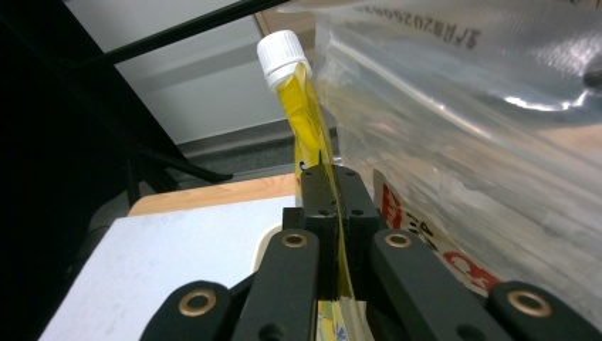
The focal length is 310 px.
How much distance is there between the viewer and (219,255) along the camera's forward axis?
1.321ft

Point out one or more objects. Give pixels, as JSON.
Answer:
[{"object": "clear bag", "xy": [490, 128]}]

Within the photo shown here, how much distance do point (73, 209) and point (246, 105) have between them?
3.050 ft

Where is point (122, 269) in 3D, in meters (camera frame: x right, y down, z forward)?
(-0.259, 0.145, 0.448)

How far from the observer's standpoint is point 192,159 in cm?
177.3

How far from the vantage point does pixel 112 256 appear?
1.557 feet

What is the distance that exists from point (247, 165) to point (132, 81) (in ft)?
2.211

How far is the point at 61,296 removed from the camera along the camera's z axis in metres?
1.361

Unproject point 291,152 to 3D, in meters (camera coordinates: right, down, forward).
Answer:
(-0.041, -0.085, 1.514)

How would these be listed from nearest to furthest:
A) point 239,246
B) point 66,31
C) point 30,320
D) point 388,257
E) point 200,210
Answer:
point 388,257 → point 239,246 → point 200,210 → point 66,31 → point 30,320

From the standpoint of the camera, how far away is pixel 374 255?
0.229 feet

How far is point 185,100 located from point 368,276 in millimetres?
1613

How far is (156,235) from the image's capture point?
0.473 m

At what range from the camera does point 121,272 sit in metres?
0.444

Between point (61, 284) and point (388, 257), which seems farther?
point (61, 284)

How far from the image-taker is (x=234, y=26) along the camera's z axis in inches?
49.42

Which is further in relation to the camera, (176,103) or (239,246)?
(176,103)
